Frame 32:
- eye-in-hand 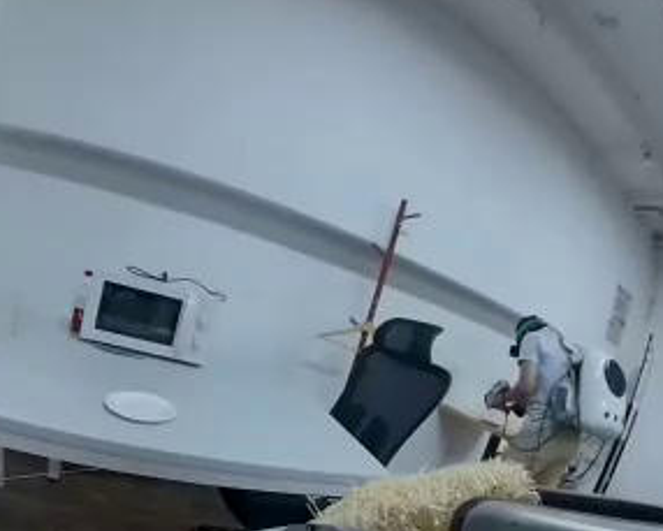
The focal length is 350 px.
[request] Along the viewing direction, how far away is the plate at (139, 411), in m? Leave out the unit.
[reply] 0.58
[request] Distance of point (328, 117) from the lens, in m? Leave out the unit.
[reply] 1.69
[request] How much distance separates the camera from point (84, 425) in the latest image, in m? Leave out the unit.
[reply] 0.46
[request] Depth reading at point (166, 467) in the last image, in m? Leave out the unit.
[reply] 0.48
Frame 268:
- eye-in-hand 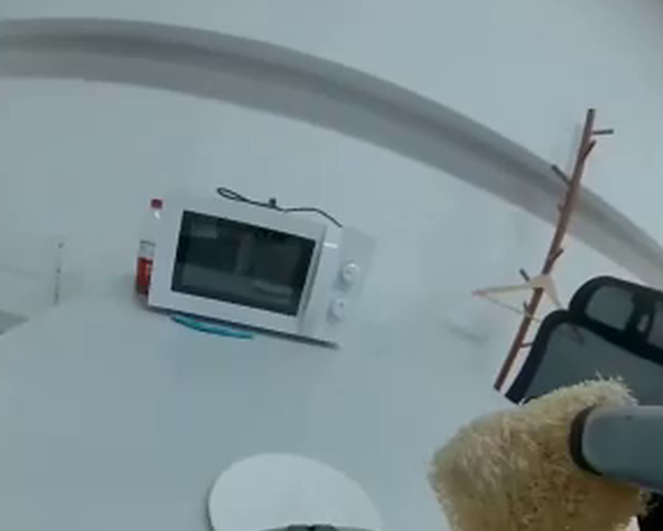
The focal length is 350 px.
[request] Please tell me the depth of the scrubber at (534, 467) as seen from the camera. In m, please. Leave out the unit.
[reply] 0.11
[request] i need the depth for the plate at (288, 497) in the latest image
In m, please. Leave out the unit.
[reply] 0.25
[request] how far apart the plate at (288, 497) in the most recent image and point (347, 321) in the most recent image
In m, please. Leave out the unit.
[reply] 0.48
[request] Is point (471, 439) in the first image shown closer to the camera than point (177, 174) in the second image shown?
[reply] No.
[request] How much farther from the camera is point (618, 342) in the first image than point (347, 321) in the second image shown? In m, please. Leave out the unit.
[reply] 2.07
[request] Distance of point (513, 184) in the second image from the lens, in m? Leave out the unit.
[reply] 1.28
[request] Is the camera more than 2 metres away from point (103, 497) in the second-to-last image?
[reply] No.
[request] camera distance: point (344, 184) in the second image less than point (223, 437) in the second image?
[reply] No.
